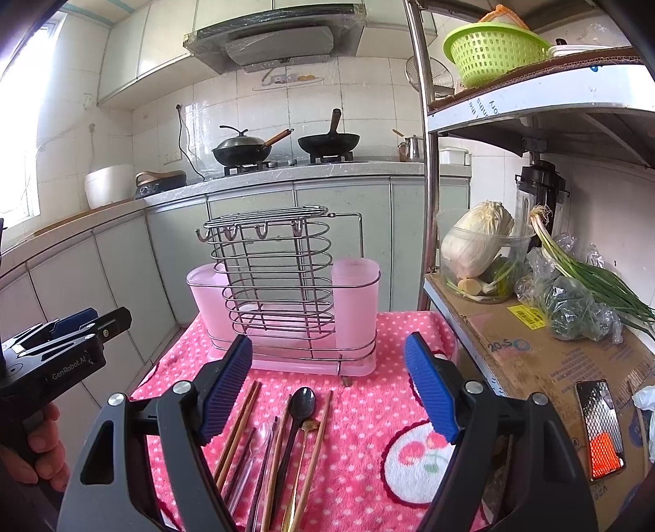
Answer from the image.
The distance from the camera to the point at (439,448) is 0.22 m.
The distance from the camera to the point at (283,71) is 1.21 m.
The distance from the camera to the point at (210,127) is 1.34 m.
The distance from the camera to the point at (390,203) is 1.01 m.
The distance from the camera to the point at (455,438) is 0.06 m.
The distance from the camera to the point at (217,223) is 0.28 m.
